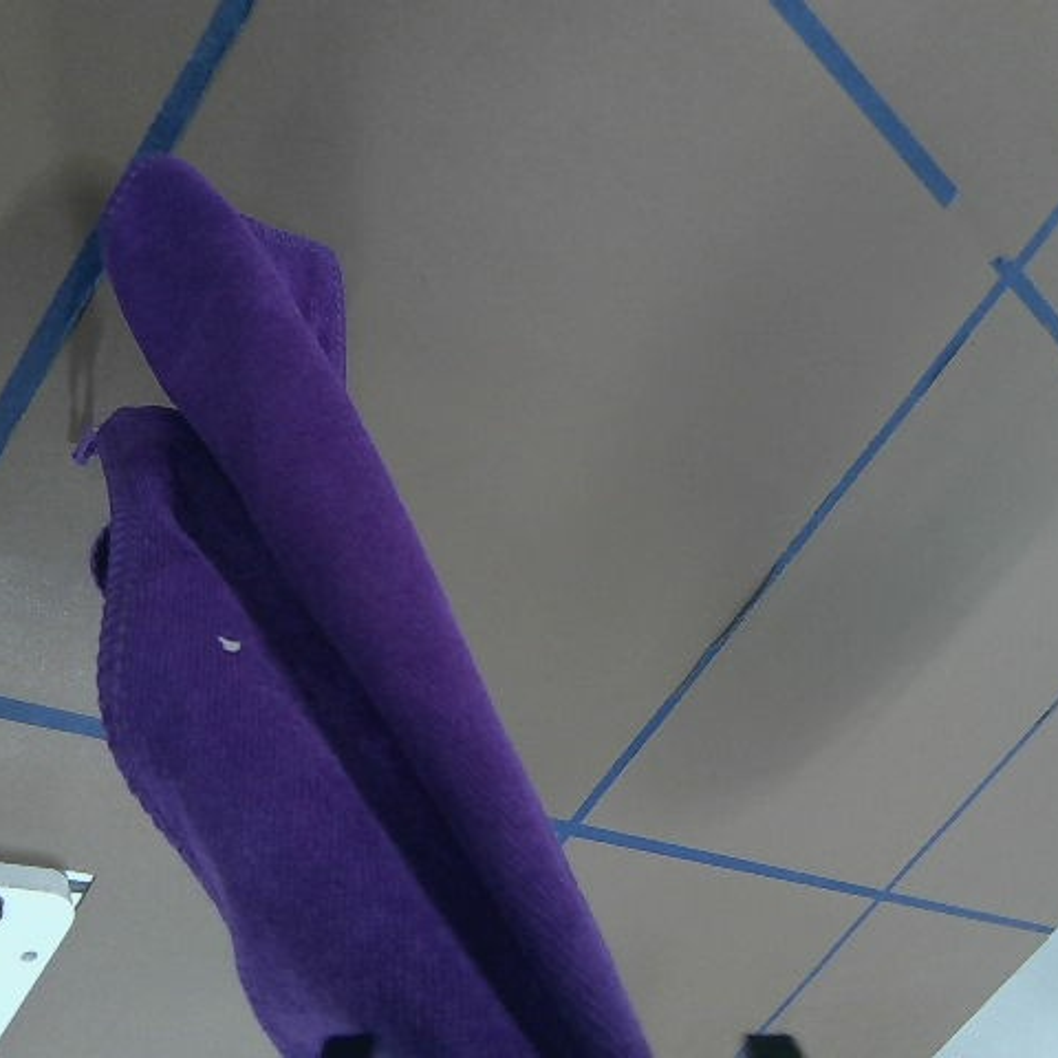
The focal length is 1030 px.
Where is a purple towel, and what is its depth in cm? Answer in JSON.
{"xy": [307, 737], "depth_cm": 19.9}
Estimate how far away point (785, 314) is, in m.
0.481
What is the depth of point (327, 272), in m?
0.356
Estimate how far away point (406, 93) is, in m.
0.353
